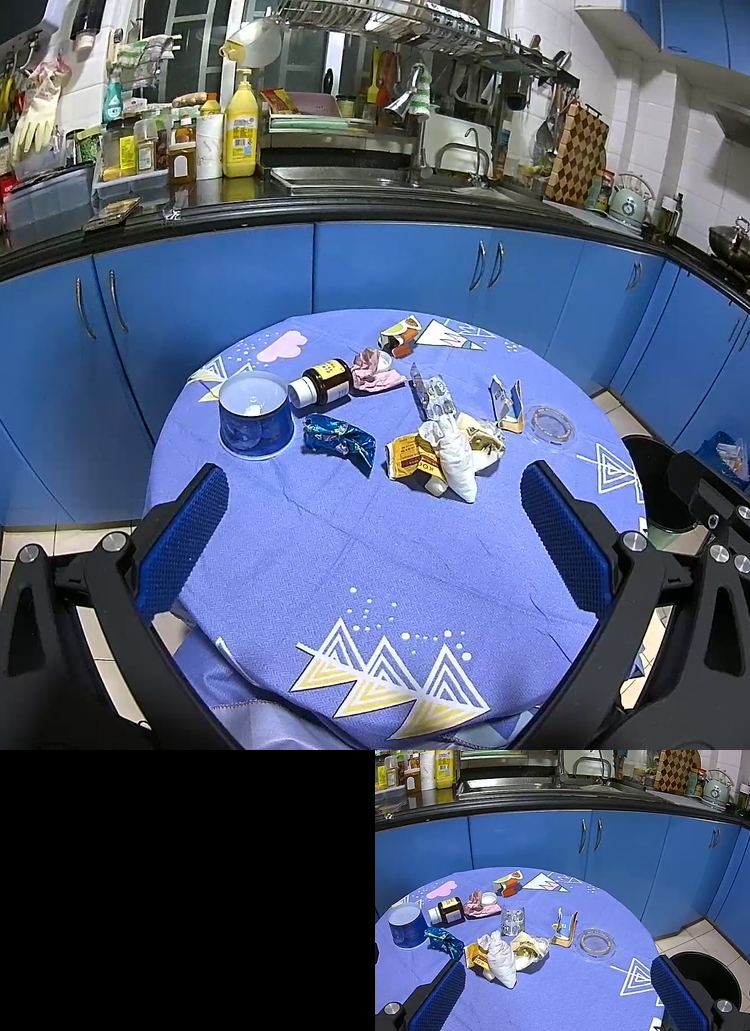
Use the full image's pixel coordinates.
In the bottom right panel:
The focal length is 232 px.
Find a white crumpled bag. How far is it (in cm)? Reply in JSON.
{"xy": [501, 962], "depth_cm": 31.7}
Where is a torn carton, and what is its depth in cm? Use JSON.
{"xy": [566, 928], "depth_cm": 44.2}
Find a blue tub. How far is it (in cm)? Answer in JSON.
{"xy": [406, 925], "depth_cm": 33.8}
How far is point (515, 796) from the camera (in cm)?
61.4
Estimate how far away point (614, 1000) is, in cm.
31.6
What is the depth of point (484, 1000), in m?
0.300
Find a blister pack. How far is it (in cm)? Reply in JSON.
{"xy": [513, 921], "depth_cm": 43.2}
